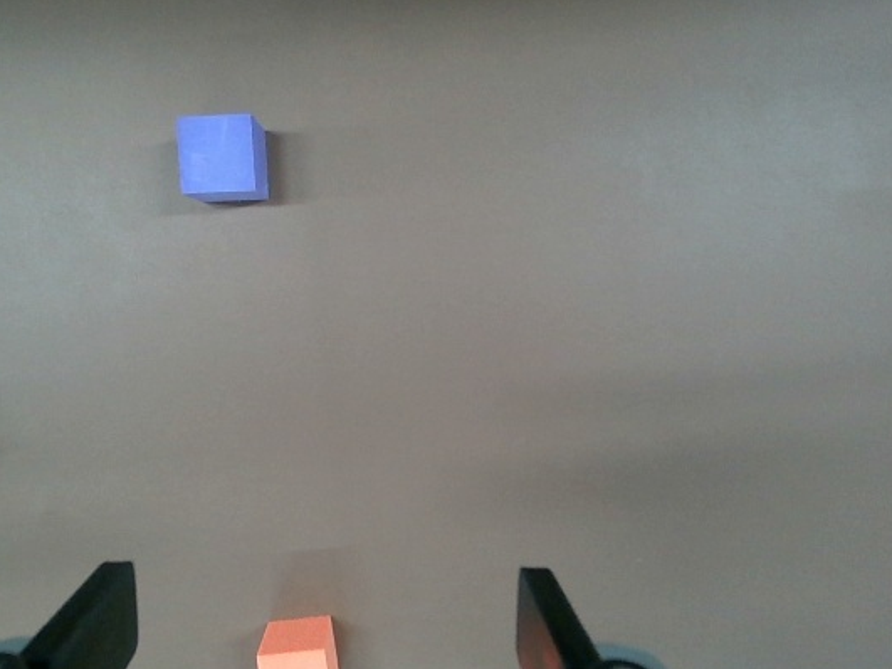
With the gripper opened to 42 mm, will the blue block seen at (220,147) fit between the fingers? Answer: No
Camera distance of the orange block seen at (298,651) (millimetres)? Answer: Around 564 mm
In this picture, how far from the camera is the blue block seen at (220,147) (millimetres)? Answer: Around 509 mm
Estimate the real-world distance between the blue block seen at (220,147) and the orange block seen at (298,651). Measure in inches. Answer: Around 17 in
